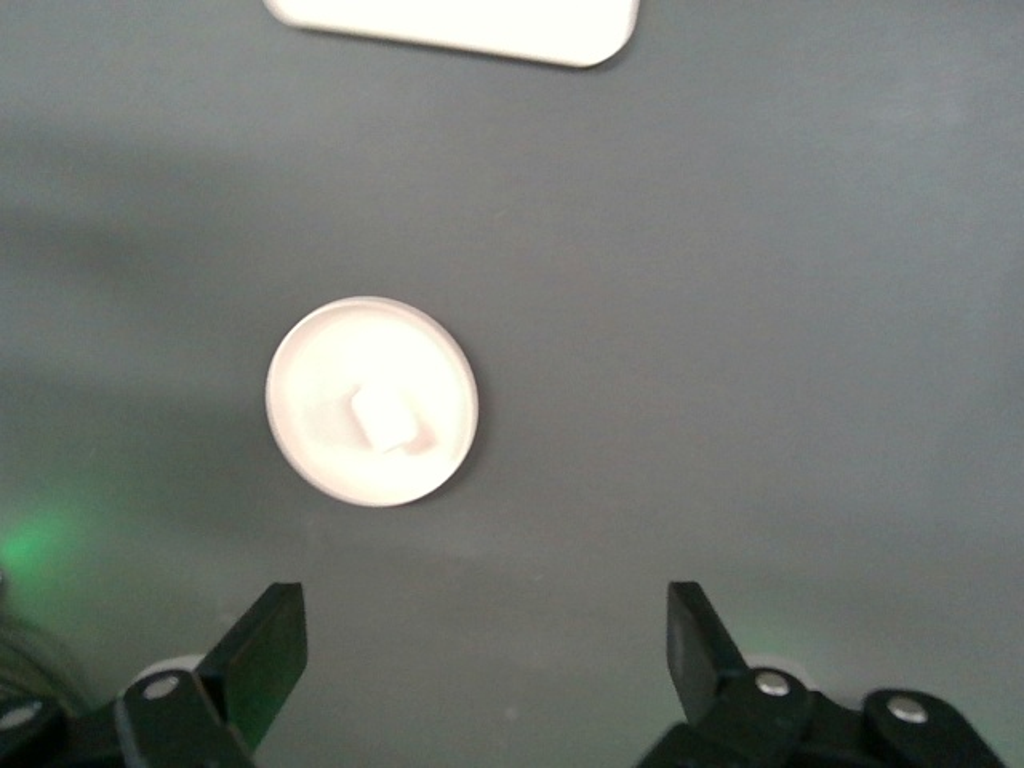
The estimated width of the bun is 1.8 in.
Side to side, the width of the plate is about 8.0 in.
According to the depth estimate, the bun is 22.4 in from the camera.
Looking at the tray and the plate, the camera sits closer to the tray.
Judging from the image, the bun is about 2.8 in long.
